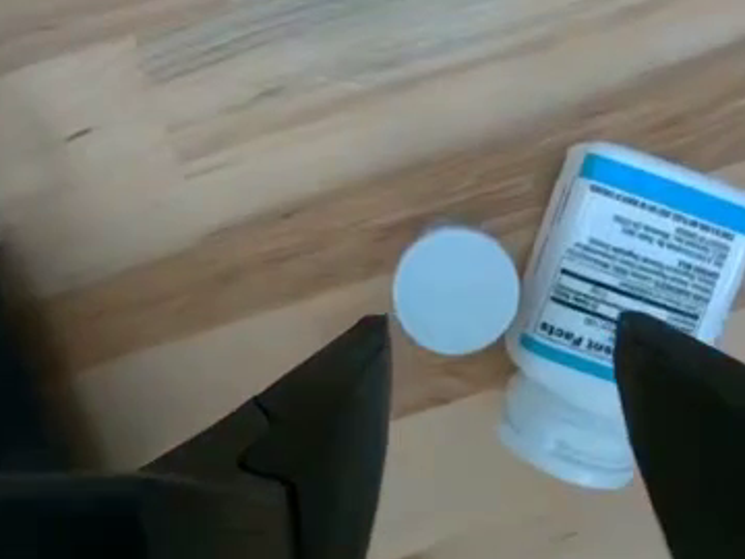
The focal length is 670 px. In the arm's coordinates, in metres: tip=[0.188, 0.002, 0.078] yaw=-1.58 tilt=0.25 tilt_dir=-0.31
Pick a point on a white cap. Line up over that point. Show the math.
White cap: at (456, 280)
Where the gripper would land: (479, 304)
Error right in the image: about -0.004 m
Error up in the image: about 0.005 m
Image right, in the arm's axes = (cos(yaw), sin(yaw)) = (cos(-1.58), sin(-1.58)) = (-0.009, -1.000)
Image up, in the arm's axes = (-sin(yaw), cos(yaw)) = (1.000, -0.009)
Move = error right * image right + error up * image up = -0.004 * (-0.009, -1.000) + 0.005 * (1.000, -0.009) = (0.005, 0.004) m
Goal = tip + move = (0.188, 0.002) + (0.005, 0.004) = (0.193, 0.006) m
Length of the move = sqrt(0.005^2 + 0.004^2) = 0.006 m
Lined up before the move (within 0.02 m)? 0.006 < 0.02, so yes
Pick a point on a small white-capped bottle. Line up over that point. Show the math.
Small white-capped bottle: at (648, 230)
Where the gripper would land: (479, 304)
Error right in the image: about 0.044 m
Error up in the image: about 0.012 m
Image right, in the arm's axes = (cos(yaw), sin(yaw)) = (cos(-1.58), sin(-1.58)) = (-0.009, -1.000)
Image up, in the arm's axes = (-sin(yaw), cos(yaw)) = (1.000, -0.009)
Move = error right * image right + error up * image up = 0.044 * (-0.009, -1.000) + 0.012 * (1.000, -0.009) = (0.012, -0.044) m
Goal = tip + move = (0.188, 0.002) + (0.012, -0.044) = (0.200, -0.042) m
Length of the move = sqrt(0.012^2 + (-0.044)^2) = 0.046 m
Lined up before the move (within 0.02 m)? 0.046 >= 0.02, so no
